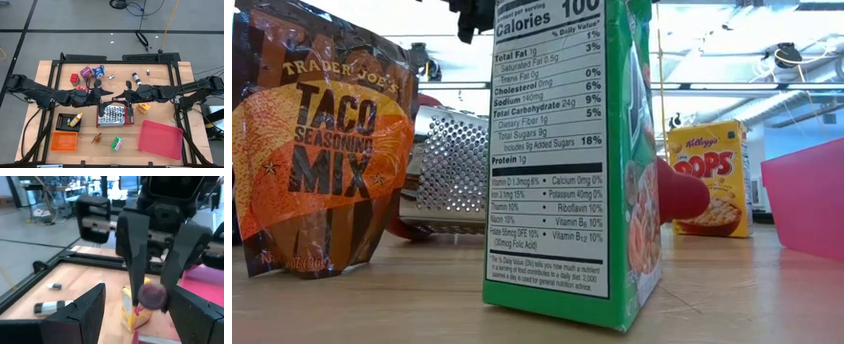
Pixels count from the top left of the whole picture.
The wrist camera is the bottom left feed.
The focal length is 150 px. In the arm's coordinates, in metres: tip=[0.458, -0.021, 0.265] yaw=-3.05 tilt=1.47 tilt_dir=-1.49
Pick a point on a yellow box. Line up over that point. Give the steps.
Yellow box: pixel (133, 311)
Spot straight below the gripper: (134, 287)
Error right in the picture ≈ 0.023 m
Error up in the picture ≈ 0.160 m, ignoring height (the point only appears below the landing spot because of the viewpoint)
Picture right, in the arm's axes = (cos(yaw), sin(yaw)) = (cos(-3.05), sin(-3.05)) = (-0.996, -0.091)
Picture up, in the arm's axes = (-sin(yaw), cos(yaw)) = (0.091, -0.996)
Move = error right · picture right + error up · picture up = 0.023 · (-0.996, -0.091) + 0.160 · (0.091, -0.996) = (-0.008, -0.161) m
New position = tip + move = (0.458, -0.021) + (-0.008, -0.161) = (0.450, -0.182) m
Length of the move = √((-0.008)² + (-0.161)²) = 0.161 m
Lined up before the move (within 0.02 m)? 0.161 ≥ 0.02, so no
